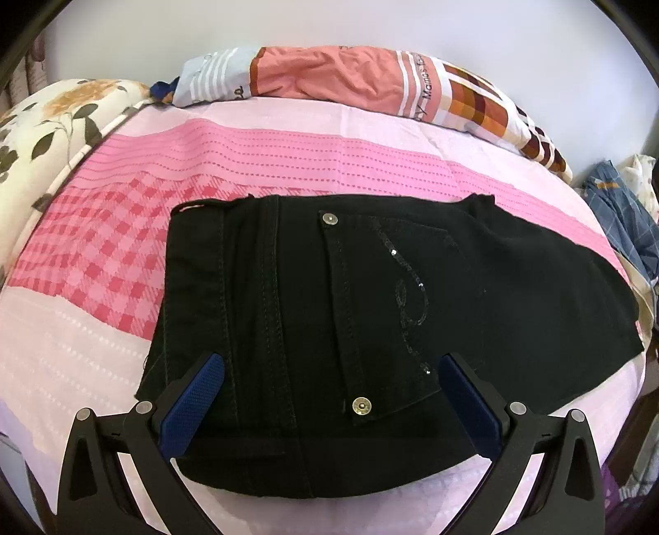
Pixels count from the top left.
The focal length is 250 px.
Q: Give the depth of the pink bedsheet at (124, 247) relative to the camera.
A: 6.2 in
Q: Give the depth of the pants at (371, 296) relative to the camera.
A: 5.6 in
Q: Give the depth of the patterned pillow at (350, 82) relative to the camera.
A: 13.3 in
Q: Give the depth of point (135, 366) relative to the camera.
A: 4.6 in
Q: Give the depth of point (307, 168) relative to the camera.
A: 9.5 in
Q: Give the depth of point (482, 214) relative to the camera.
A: 8.3 in
